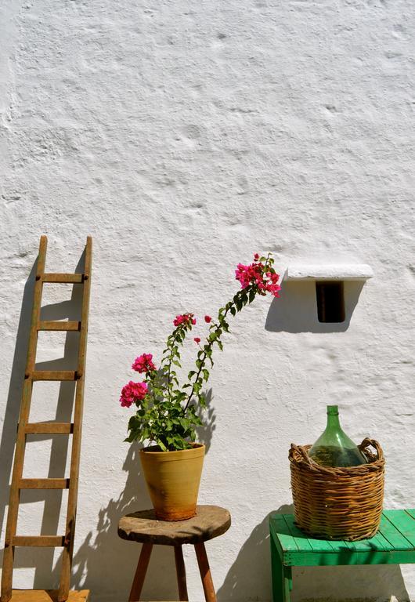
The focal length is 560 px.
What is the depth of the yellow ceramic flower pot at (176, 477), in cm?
238.1
